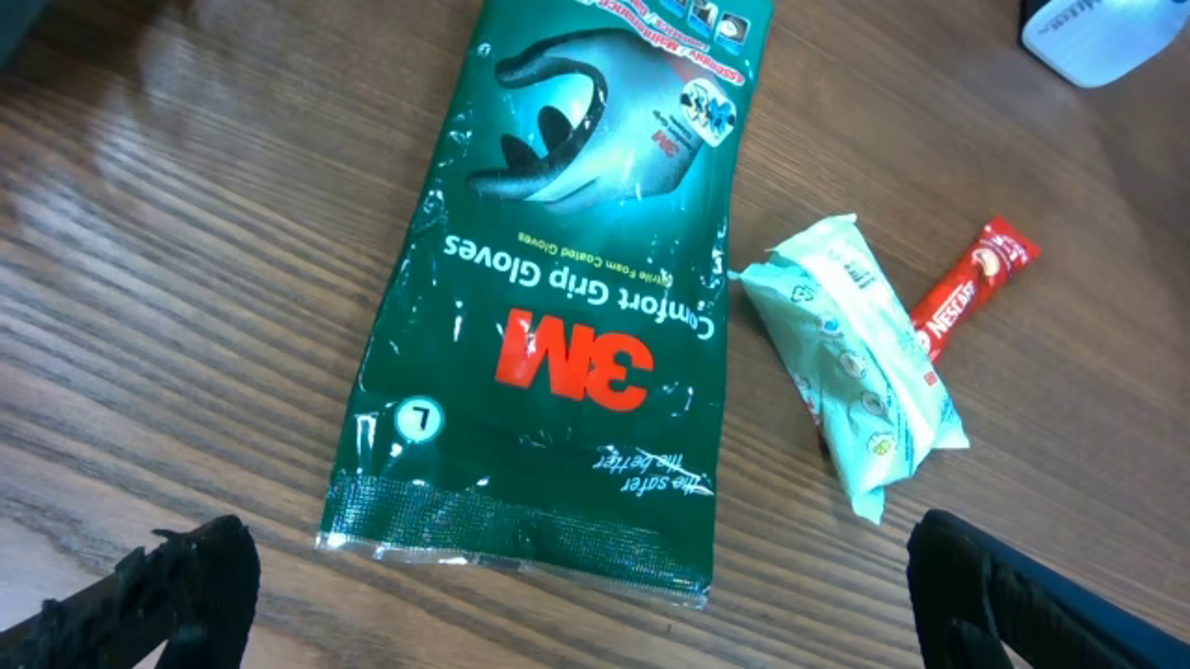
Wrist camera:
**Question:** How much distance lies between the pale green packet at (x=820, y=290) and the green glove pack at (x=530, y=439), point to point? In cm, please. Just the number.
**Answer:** 13.6

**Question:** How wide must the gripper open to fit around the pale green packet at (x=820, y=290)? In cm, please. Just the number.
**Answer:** 5.3

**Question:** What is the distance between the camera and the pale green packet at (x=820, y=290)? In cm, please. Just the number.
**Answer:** 25.3

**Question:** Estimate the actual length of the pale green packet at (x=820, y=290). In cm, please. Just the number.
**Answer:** 11.2

